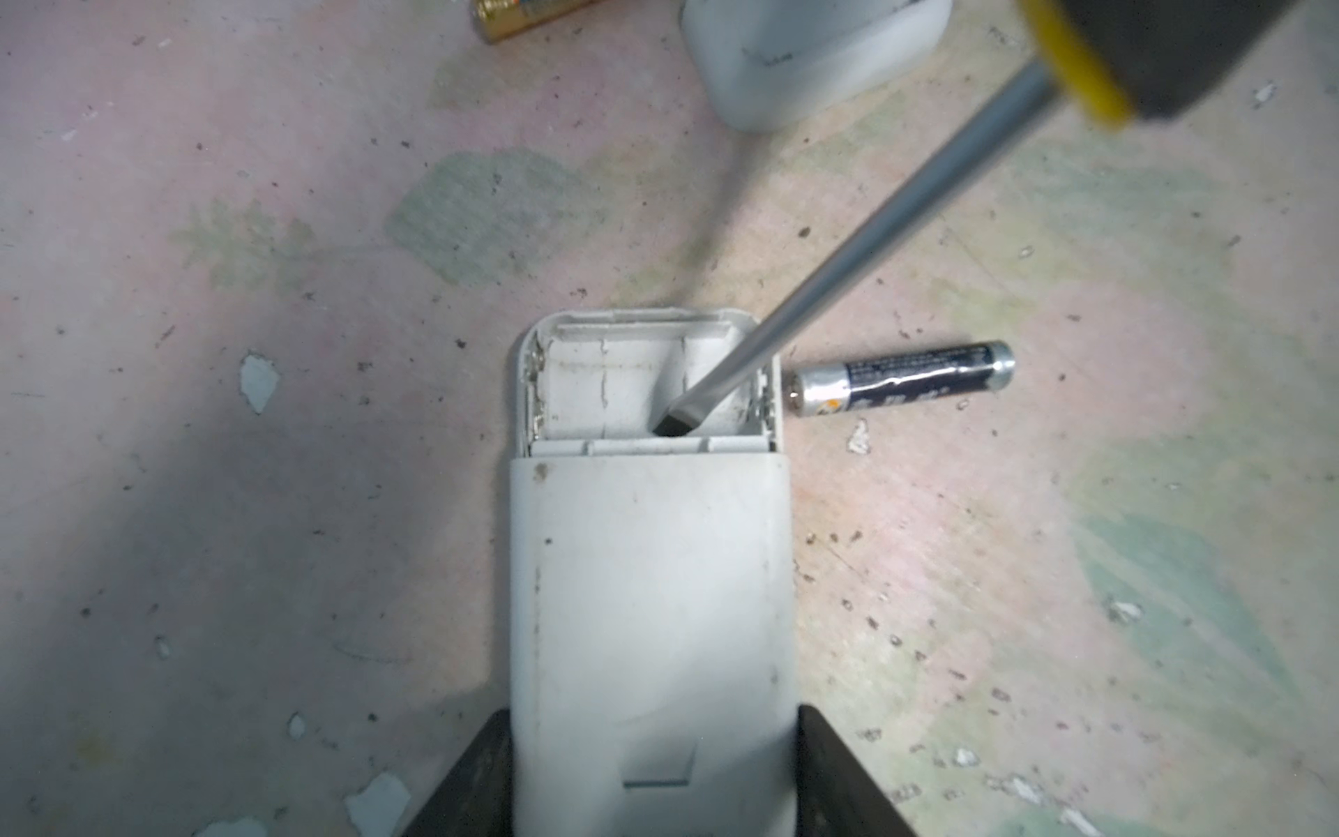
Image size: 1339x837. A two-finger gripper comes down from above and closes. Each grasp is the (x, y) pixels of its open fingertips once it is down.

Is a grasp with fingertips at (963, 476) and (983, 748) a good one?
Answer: No

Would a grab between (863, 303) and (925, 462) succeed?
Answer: Yes

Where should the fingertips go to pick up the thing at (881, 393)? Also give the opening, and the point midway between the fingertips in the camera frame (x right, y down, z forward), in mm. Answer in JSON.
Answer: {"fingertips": [[877, 306], [902, 462]], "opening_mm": 32, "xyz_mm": [51, -15, 101]}

